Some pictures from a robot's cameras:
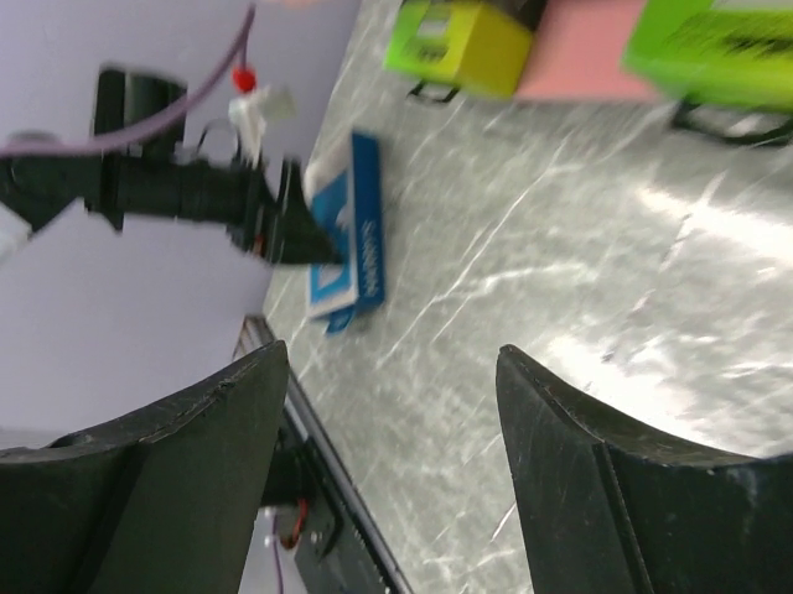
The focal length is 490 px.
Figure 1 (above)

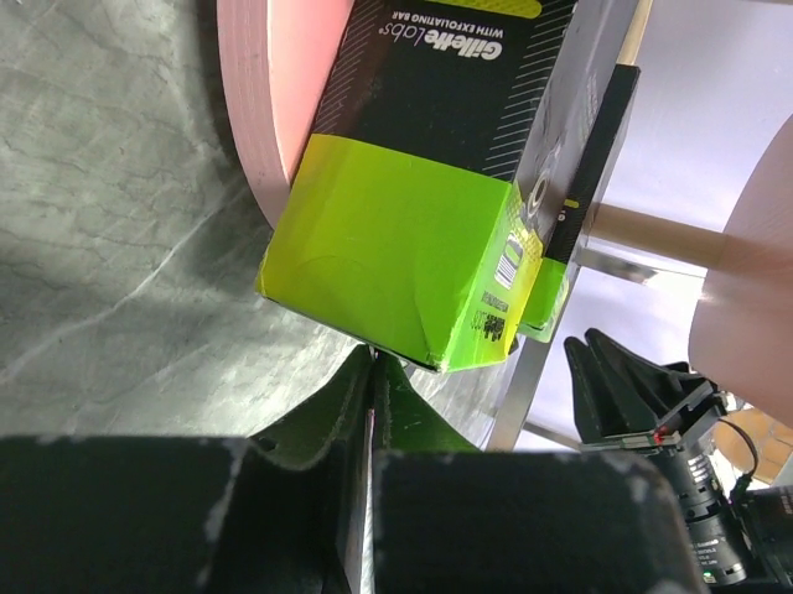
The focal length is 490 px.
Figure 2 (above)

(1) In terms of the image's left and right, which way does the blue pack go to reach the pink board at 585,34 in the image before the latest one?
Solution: right
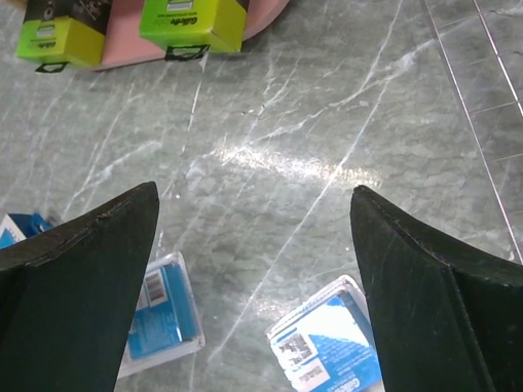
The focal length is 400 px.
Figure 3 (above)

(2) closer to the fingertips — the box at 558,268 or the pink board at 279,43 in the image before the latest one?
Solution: pink board
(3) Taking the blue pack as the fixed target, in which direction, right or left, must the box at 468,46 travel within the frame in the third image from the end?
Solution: left
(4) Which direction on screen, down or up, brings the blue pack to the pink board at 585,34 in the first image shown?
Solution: up
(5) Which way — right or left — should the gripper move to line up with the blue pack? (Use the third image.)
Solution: right
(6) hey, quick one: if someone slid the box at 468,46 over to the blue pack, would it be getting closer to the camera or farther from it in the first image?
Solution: farther
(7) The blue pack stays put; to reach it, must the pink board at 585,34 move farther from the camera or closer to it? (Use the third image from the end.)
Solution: farther
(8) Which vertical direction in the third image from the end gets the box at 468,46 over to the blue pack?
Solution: down
